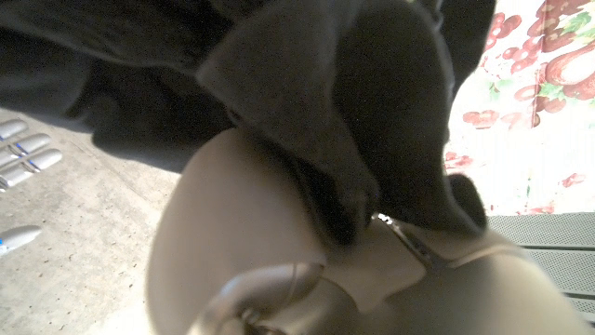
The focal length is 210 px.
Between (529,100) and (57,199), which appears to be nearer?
(529,100)

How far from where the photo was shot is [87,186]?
1.995 ft

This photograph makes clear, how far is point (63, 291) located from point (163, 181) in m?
0.369

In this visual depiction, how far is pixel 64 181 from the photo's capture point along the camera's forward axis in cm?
57.1

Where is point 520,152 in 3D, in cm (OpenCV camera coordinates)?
(46.8, -4.3, 42.7)

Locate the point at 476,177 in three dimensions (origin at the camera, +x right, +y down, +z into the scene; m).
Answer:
(0.441, 0.006, 0.499)

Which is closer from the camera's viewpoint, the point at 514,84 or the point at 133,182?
the point at 514,84

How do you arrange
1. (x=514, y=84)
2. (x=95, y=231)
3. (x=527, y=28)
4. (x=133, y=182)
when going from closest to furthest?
(x=527, y=28), (x=514, y=84), (x=95, y=231), (x=133, y=182)

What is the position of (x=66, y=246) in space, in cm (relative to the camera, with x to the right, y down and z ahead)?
(-61.6, 17.8, 56.0)

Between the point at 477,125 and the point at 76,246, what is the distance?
40.55 inches

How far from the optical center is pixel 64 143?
1.900 ft

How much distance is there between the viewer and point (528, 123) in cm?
38.8

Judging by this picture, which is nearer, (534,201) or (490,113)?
(490,113)

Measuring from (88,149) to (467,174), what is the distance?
3.422 feet

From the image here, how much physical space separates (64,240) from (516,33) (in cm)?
105.8

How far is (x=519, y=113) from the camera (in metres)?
0.383

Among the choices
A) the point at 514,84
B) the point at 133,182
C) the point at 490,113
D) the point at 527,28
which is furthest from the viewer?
the point at 133,182

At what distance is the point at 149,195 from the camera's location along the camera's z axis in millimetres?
739

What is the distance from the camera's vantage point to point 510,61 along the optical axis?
0.342 meters

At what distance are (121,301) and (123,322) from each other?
5.8 cm

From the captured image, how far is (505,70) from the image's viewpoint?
0.351 m

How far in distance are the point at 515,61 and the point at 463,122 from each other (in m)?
0.115

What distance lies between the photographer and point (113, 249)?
0.642 metres
